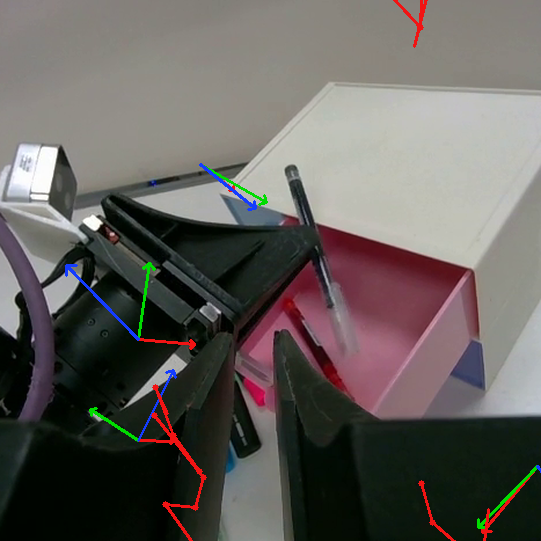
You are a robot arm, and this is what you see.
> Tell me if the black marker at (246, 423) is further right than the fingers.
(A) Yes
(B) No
B
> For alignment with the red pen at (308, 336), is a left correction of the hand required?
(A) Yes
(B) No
B
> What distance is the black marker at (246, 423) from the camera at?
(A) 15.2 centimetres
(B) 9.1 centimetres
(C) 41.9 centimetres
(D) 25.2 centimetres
C
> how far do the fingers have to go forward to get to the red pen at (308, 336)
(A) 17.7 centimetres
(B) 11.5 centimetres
B
